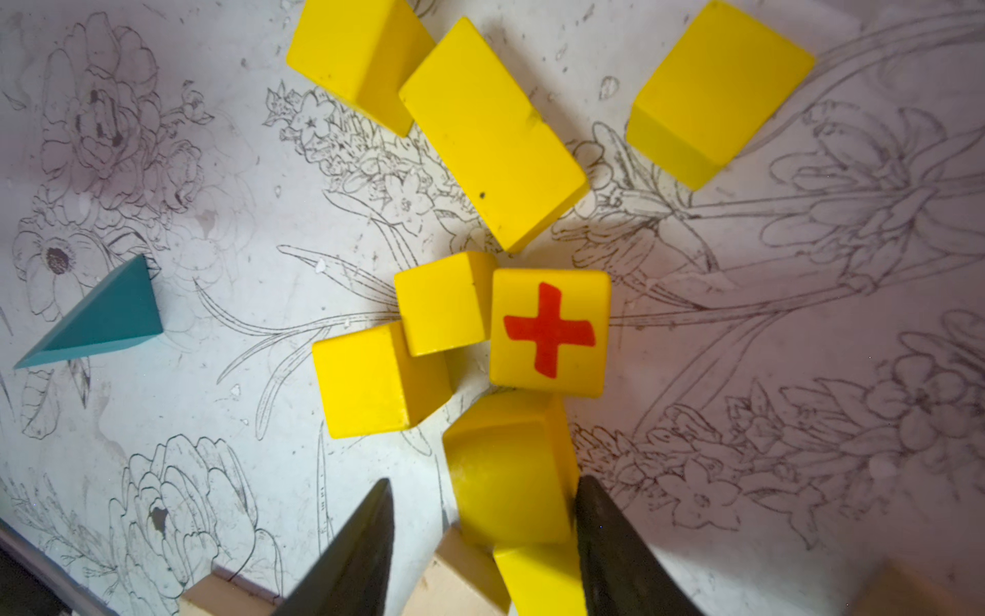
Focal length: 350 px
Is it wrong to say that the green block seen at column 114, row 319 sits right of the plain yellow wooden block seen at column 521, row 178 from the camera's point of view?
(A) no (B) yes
B
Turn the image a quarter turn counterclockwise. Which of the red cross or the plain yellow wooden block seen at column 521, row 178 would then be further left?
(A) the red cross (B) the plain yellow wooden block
B
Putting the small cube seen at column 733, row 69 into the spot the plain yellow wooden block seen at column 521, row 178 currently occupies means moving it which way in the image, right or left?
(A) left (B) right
A
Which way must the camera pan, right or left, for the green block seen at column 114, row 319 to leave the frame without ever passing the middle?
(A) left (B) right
B
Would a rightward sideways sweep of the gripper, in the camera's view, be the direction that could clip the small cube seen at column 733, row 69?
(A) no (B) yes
B
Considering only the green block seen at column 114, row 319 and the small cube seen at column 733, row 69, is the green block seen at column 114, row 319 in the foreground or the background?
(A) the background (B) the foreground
A
